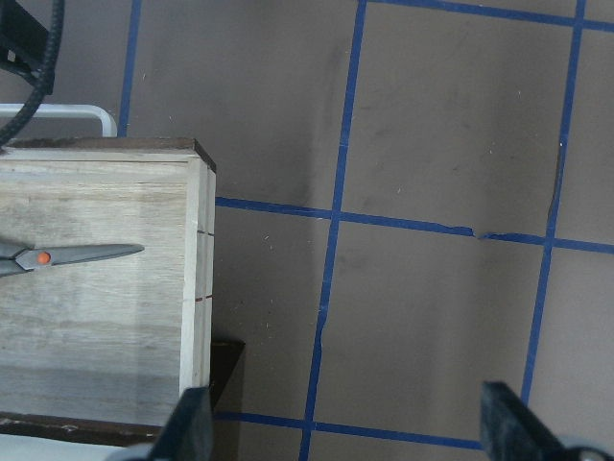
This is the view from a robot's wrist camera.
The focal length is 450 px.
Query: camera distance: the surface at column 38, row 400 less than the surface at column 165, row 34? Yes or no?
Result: Yes
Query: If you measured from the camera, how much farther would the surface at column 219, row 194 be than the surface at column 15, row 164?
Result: Approximately 14.5 cm
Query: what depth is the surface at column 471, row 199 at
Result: Approximately 49.2 cm
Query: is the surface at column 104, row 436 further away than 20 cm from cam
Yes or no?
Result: Yes
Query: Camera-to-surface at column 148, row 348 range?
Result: Approximately 37.7 cm
